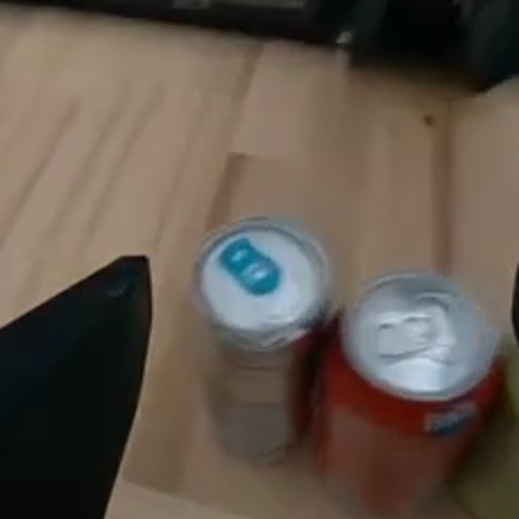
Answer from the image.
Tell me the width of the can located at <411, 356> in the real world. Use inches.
2.5

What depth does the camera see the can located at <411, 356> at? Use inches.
10.1

